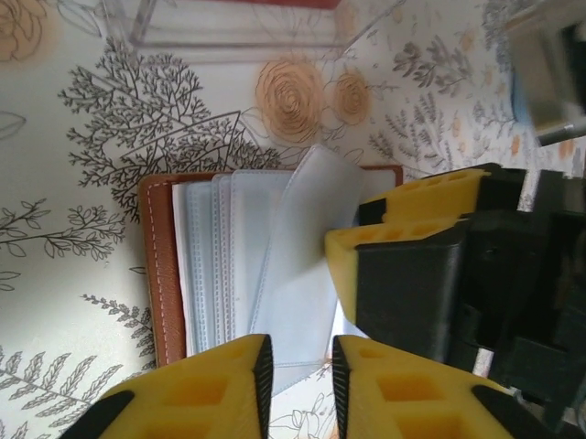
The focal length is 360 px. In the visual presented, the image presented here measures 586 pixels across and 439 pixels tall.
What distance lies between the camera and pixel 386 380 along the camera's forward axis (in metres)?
0.067

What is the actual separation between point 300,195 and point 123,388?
0.341 ft

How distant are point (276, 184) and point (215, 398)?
0.094m

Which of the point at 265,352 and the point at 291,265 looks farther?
the point at 291,265

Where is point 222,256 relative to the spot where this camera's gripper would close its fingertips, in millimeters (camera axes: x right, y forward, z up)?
(-29, 39, 21)

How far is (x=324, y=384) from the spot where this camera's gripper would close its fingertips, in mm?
119

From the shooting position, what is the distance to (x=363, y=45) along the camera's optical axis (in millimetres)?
189

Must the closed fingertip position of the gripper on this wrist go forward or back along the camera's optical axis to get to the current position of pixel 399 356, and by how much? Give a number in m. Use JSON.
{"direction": "back", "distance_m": 0.019}

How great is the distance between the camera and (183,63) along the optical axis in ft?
0.416

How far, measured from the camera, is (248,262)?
14.1 cm

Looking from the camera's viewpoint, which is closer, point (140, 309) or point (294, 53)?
point (140, 309)

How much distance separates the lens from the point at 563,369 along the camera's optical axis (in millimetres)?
98

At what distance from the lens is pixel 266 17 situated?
14.5cm

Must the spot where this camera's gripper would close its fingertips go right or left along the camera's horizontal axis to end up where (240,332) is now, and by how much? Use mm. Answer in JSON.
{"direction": "left", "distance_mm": 24}

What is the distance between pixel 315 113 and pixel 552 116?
9.8 cm

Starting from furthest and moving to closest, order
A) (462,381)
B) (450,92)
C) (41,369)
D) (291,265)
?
(450,92)
(291,265)
(41,369)
(462,381)

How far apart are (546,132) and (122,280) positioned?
14.3cm

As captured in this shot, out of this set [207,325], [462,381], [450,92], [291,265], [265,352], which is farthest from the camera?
[450,92]

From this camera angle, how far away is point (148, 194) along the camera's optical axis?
4.55 inches

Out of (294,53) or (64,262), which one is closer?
(64,262)

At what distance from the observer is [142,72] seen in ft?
0.388

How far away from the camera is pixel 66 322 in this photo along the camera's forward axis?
0.111 meters

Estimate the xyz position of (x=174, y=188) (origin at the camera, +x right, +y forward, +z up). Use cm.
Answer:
(-4.0, 11.8, 1.0)

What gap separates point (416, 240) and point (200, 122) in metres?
0.089

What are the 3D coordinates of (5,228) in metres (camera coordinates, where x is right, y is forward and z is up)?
(-0.082, 0.099, -0.002)

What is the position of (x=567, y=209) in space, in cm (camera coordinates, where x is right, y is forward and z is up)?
(8.6, 11.3, 0.3)

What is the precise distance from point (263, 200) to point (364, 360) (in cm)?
8.3
